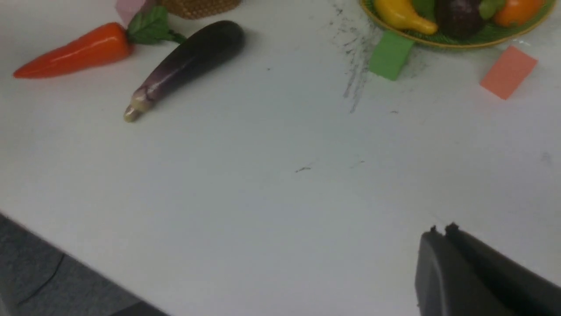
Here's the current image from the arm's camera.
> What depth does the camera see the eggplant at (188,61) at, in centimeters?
It's about 46.9 centimeters away.
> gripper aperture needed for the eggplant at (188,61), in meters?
Just about 0.039 meters.
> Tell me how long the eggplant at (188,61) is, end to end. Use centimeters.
I'd say 16.0 centimeters.
